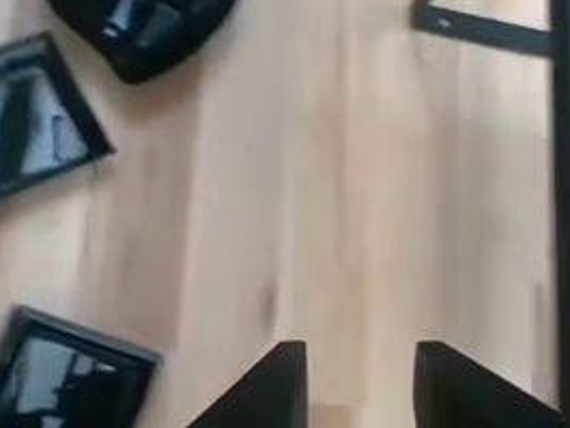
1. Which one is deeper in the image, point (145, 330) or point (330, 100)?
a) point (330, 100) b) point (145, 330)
a
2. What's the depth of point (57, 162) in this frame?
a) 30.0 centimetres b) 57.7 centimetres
a
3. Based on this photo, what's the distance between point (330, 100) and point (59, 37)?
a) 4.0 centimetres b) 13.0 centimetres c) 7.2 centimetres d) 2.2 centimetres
b
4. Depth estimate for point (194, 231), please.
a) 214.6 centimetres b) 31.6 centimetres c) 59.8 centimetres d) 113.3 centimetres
b
